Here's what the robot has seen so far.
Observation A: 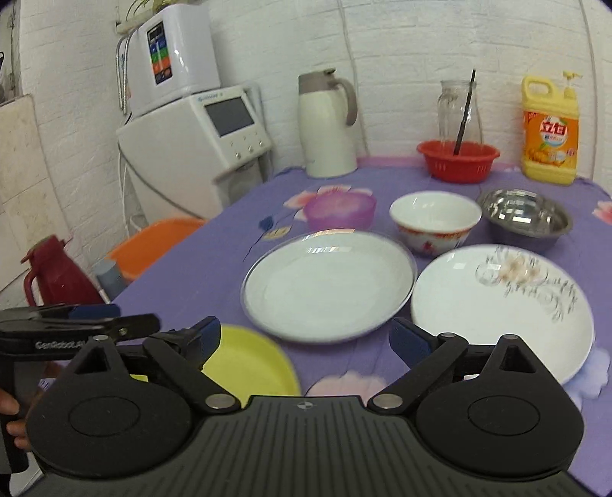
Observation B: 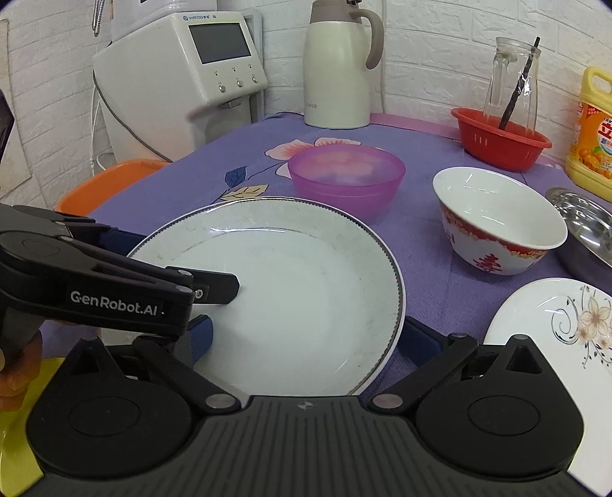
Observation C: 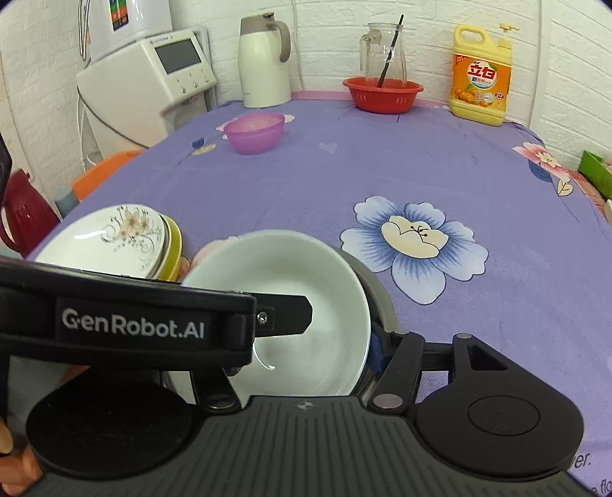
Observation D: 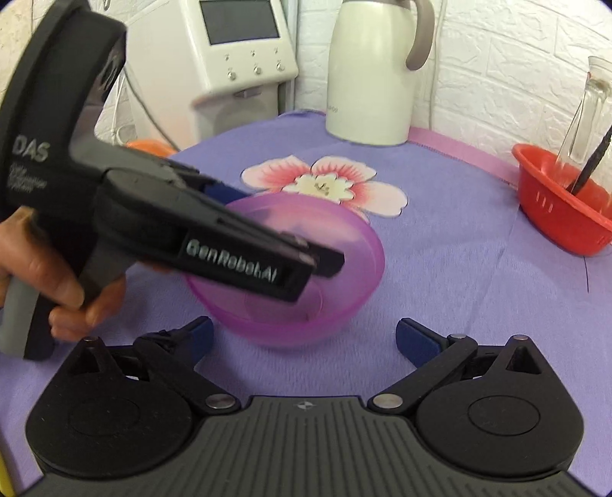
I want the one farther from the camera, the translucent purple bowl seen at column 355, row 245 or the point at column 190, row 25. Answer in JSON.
{"answer": "point at column 190, row 25"}
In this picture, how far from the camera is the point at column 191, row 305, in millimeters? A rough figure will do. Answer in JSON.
{"answer_mm": 166}
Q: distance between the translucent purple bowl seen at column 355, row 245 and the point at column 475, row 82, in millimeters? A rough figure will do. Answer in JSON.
{"answer_mm": 381}
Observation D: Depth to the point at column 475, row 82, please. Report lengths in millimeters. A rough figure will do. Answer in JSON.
{"answer_mm": 325}
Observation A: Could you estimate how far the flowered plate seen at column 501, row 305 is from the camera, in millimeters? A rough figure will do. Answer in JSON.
{"answer_mm": 224}
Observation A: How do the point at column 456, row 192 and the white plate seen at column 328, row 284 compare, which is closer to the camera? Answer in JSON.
{"answer": "white plate seen at column 328, row 284"}
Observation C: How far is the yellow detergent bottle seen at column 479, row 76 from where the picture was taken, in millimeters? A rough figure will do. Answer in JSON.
{"answer_mm": 454}
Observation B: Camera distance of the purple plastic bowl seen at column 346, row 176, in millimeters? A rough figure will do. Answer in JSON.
{"answer_mm": 270}
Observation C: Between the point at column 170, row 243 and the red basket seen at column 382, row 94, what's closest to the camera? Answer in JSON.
{"answer": "point at column 170, row 243"}
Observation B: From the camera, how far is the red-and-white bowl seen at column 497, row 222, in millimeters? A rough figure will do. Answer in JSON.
{"answer_mm": 205}
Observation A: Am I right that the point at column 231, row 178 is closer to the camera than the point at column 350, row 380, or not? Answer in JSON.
{"answer": false}
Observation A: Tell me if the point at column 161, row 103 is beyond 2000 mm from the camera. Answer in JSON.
{"answer": false}
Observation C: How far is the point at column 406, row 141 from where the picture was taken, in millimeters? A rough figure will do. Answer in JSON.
{"answer_mm": 426}
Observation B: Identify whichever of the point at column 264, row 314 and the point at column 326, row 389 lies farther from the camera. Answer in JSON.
{"answer": "point at column 264, row 314"}
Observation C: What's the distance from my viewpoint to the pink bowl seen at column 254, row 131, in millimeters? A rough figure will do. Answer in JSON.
{"answer_mm": 386}
